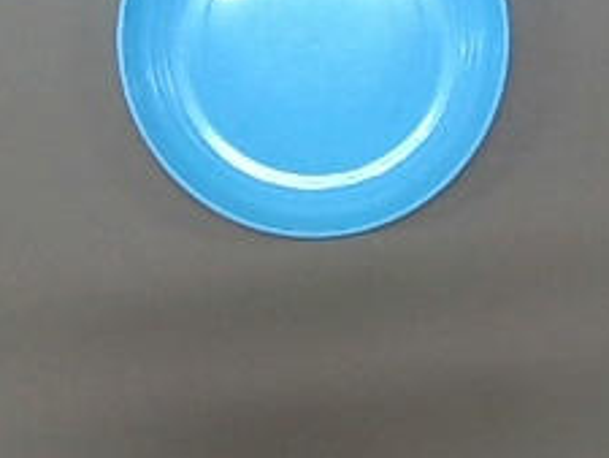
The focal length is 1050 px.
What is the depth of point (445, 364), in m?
0.576
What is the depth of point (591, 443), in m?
0.583
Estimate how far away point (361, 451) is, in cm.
58.3
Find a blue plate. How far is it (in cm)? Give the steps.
Location: (312, 23)
Opposite edges: (120, 40), (507, 40)
Size in the image = 507 − 120 = 387 px
True size ≈ 19.6 cm
Distance = focal length × true size ÷ size in the image = 1050 × 19.6 ÷ 387 = 53.2 cm
